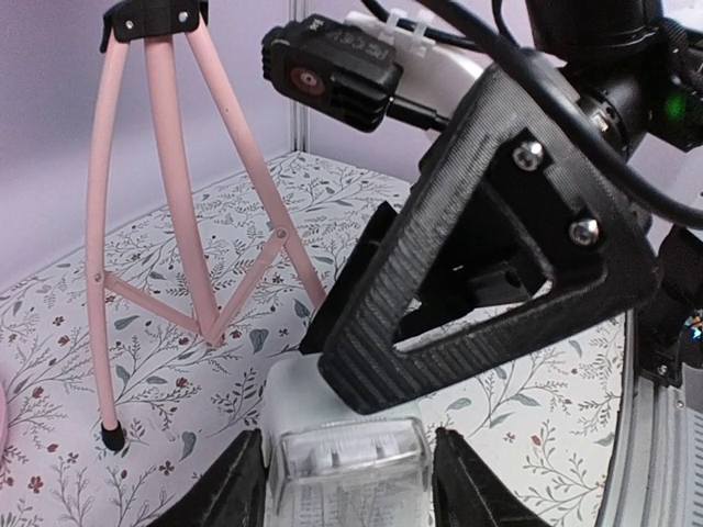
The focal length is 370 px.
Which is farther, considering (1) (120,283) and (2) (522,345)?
(1) (120,283)

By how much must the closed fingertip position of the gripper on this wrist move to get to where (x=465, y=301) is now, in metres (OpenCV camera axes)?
(0.050, -0.033, 0.061)

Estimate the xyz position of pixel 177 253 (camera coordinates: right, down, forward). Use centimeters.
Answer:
(-23.6, -0.7, 48.1)

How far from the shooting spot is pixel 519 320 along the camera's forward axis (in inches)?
2.77

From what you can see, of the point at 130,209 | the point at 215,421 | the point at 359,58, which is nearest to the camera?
the point at 359,58

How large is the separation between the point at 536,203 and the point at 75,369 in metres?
0.416

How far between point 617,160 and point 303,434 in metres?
0.094

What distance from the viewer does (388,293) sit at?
0.232ft

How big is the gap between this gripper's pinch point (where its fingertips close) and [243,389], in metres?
0.248

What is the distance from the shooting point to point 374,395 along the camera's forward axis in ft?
0.227

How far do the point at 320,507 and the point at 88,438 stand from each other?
0.292 meters

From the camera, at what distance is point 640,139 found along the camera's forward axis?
0.437 ft

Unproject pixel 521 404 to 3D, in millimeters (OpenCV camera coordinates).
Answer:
(160, 135, 303)

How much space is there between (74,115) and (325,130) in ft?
1.748

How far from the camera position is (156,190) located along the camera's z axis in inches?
23.60

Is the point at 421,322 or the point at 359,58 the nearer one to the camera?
the point at 359,58

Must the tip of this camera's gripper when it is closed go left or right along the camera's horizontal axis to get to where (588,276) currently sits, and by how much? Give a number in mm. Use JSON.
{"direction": "right", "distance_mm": 52}

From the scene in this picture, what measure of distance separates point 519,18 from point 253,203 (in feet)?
1.781

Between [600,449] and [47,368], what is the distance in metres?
0.551

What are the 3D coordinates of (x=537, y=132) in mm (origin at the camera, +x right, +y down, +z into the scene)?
(39, -26, 67)

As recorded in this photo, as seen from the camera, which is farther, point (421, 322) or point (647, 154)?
point (647, 154)

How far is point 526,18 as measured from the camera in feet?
1.547

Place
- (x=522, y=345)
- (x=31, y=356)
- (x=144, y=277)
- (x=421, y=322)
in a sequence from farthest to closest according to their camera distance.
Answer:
(x=144, y=277) → (x=31, y=356) → (x=421, y=322) → (x=522, y=345)

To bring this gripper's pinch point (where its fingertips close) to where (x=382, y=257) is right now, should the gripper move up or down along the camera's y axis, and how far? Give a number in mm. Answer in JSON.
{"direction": "up", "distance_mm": 52}

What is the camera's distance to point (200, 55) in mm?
185

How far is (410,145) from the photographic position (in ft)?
2.324

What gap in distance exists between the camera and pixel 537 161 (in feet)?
0.223
